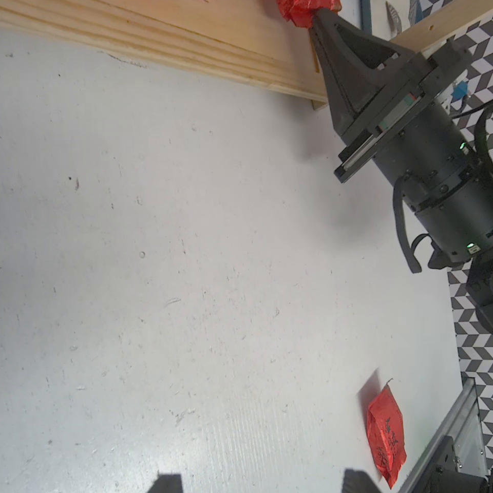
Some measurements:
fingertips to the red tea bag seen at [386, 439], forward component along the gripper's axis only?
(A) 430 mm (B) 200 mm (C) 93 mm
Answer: (B)
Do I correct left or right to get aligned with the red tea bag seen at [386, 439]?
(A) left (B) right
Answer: (B)
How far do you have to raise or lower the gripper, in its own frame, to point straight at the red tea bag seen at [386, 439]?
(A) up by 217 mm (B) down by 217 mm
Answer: (B)
